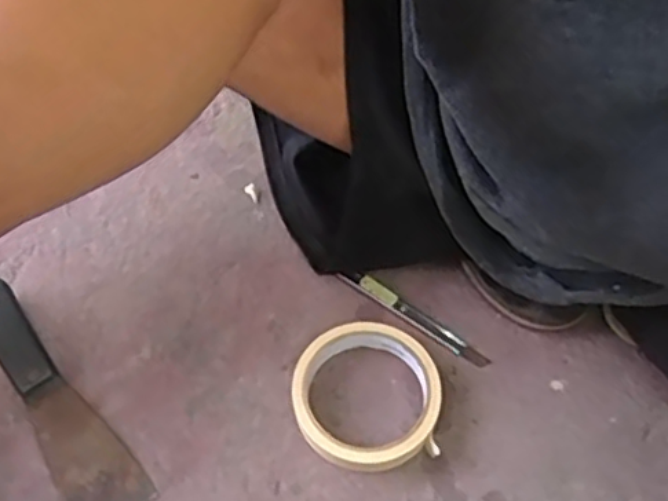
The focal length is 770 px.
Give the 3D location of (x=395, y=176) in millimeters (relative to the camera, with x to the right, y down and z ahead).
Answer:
(38, -46, 482)

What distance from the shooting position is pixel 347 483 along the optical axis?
473mm

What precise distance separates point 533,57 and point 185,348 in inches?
12.53

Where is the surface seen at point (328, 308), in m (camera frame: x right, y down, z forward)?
(-0.004, 0.041, 0.545)

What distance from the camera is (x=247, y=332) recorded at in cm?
53.4

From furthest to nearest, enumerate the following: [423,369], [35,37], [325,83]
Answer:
[423,369] > [325,83] > [35,37]

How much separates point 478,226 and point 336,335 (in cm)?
11.8

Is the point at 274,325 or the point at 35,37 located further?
the point at 274,325

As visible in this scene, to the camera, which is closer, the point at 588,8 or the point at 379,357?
the point at 588,8

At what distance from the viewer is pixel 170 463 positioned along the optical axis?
18.80 inches

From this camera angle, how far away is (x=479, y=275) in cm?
53.0

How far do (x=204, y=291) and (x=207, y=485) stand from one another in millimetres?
141

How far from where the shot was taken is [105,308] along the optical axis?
1.802 feet

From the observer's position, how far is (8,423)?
1.634ft

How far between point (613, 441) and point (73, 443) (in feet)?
1.119

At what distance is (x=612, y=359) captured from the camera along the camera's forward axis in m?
0.516

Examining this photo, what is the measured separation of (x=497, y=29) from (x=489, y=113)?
2.37 inches

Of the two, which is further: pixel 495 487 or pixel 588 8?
pixel 495 487

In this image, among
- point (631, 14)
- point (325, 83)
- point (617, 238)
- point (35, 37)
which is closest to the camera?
point (35, 37)

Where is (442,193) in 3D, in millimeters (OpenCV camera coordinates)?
(64, -33, 456)

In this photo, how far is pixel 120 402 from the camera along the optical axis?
0.505 m

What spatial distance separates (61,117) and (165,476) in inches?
11.19

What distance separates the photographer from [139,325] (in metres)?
0.541
